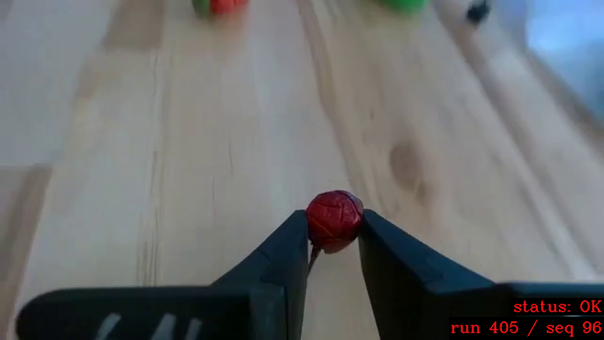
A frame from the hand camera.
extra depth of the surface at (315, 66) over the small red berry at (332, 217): 82 millimetres
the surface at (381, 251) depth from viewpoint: 80 millimetres
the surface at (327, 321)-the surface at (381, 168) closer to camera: The surface at (327, 321)
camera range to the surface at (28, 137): 135 millimetres
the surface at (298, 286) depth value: 74 millimetres
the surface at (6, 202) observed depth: 120 millimetres
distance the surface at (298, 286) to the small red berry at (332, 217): 26 millimetres
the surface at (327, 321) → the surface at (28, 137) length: 150 millimetres
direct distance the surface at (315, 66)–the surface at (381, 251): 127 millimetres
